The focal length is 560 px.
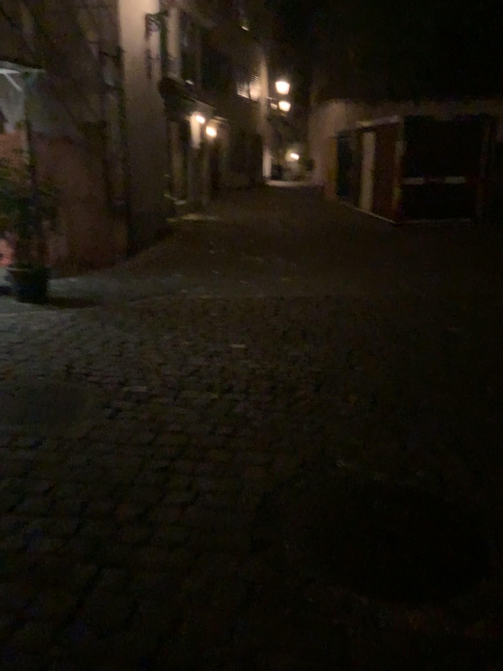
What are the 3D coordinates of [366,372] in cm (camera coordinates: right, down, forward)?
(88, 33, 422)

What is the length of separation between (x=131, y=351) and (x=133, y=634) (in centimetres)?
313

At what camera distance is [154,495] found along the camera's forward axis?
252cm

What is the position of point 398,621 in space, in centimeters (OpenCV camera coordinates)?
(48, 94, 180)

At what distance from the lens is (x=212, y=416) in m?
3.35

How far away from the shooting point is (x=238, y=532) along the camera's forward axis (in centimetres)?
226

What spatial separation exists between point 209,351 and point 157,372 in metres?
0.68

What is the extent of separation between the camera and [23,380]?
3959mm

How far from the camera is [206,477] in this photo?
2670 mm

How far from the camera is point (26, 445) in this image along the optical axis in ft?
9.81

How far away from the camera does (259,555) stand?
2.12 m

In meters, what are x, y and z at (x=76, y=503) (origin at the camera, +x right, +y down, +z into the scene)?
(-0.77, 0.77, 2.46)

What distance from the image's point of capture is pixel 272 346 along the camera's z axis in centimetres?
493

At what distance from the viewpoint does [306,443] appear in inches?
119

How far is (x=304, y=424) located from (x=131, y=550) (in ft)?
4.55
